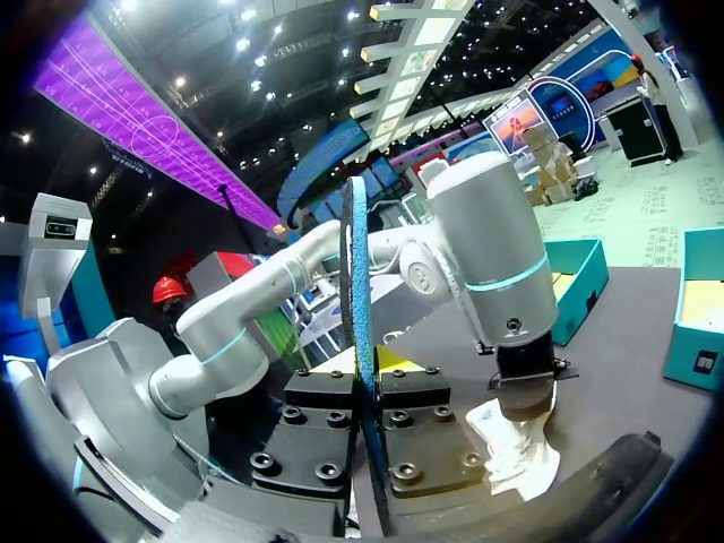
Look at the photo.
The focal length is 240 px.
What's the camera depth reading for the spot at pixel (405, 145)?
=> 8.37 meters.
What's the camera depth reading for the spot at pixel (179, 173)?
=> 5.20 meters.
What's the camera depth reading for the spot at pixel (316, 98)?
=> 5.99 meters.
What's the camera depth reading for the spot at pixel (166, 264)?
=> 5.46 meters.
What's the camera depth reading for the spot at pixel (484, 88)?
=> 6.83 meters.
